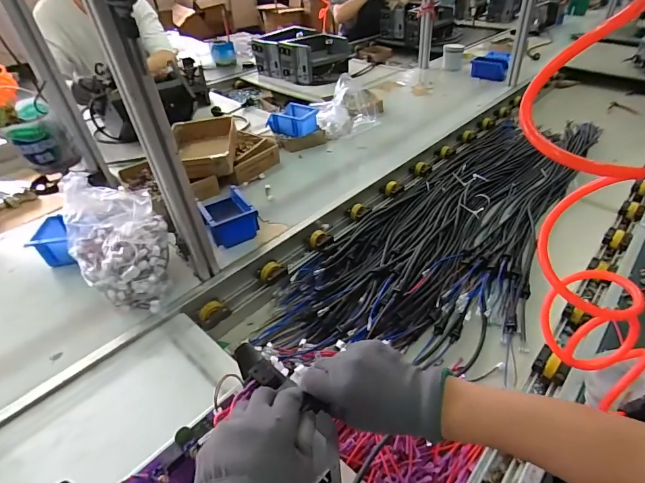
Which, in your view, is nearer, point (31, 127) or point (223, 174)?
point (31, 127)

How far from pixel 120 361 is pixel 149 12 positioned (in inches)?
54.17

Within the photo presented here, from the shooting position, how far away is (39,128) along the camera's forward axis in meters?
0.477

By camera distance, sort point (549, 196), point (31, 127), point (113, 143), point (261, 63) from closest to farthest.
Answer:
point (31, 127) < point (549, 196) < point (113, 143) < point (261, 63)

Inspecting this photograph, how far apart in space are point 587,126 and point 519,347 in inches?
44.68

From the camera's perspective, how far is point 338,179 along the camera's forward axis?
117.4 centimetres

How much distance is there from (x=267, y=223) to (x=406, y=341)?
41.8cm

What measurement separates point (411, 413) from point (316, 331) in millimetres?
418

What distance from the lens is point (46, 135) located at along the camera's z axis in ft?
1.587

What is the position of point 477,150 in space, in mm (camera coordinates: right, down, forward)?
(520, -305, 1221)

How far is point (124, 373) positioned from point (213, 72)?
1.719 metres

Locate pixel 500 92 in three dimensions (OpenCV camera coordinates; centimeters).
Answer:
(71.2, -59.5, 144.8)

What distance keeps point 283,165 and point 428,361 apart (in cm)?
71.9

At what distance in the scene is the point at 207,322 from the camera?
0.756 m

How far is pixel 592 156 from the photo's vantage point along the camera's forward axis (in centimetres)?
121.9

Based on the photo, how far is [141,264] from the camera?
71.0cm

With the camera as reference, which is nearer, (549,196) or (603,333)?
(603,333)

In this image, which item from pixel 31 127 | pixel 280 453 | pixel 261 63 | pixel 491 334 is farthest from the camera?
pixel 261 63

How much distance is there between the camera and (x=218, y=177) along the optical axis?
102.8 centimetres

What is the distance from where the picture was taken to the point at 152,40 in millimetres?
1506

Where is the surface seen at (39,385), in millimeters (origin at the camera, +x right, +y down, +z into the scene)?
(-446, 230, 662)

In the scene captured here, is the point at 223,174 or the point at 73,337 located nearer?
the point at 73,337

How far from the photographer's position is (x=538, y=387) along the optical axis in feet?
1.960
